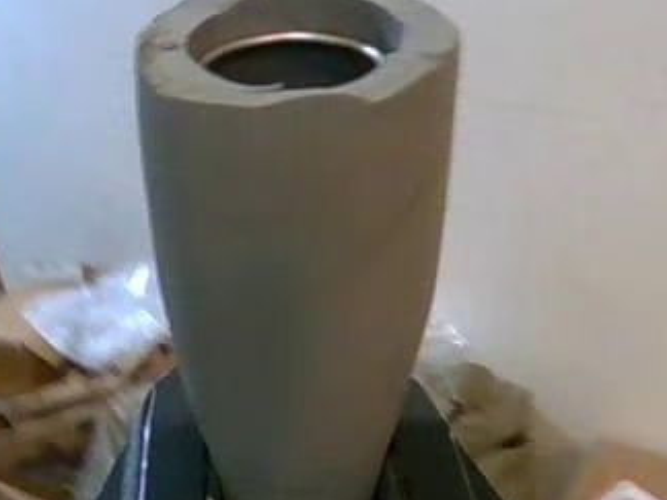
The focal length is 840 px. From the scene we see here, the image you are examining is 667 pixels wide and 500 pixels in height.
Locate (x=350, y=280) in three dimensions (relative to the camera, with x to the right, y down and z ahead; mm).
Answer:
(1, 2, 62)

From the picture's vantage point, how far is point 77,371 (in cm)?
117.1

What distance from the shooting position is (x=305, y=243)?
2.39 inches

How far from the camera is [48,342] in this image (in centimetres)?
117.0

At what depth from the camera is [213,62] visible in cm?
7.1

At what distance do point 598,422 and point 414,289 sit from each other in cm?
104.0

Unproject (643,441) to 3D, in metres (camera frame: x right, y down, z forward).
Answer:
(0.350, 0.220, 1.016)

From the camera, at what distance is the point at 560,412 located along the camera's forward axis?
1.07 meters

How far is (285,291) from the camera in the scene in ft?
0.20

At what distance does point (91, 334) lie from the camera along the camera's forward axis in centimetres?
117.8

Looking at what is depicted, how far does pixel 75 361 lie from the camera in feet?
3.79

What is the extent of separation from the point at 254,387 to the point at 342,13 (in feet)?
0.11

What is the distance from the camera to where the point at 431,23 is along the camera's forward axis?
0.07 m

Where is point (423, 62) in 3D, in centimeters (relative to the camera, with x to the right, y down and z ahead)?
(0.6, -1.4, 6.4)
